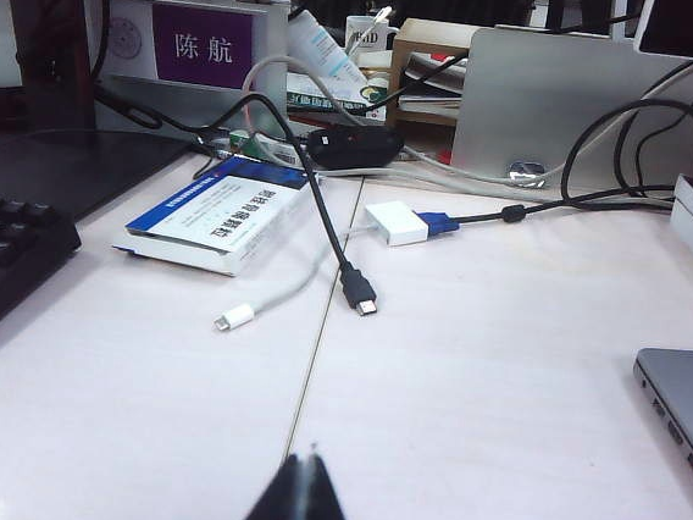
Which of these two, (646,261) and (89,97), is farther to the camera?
(89,97)

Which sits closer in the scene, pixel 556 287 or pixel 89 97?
pixel 556 287

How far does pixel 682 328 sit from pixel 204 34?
52.4 cm

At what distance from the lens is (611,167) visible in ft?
1.980

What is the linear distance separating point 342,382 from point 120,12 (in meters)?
0.483

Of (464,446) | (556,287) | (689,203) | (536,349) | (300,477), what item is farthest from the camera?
(689,203)

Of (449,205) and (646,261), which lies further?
(449,205)

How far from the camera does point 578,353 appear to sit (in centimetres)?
37.3

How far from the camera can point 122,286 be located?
40.6cm

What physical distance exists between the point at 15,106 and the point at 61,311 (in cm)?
38.7

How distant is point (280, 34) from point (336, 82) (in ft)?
0.383

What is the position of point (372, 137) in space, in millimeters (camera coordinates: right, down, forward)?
(30, -140, 629)

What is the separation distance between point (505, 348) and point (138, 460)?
23.3 centimetres

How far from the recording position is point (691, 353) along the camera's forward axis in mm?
351

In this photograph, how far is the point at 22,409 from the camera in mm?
301

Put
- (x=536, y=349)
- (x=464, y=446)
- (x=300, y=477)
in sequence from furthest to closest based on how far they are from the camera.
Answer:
(x=536, y=349)
(x=464, y=446)
(x=300, y=477)

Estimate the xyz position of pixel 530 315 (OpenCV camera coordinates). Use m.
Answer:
(0.136, 0.041, 0.409)

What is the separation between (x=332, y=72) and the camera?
701 millimetres

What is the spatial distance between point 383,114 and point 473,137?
0.117 meters

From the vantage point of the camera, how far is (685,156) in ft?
1.910

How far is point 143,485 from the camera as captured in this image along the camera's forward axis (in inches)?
10.48

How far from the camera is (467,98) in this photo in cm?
60.6

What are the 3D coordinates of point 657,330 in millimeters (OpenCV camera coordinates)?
(227, 51, 403)
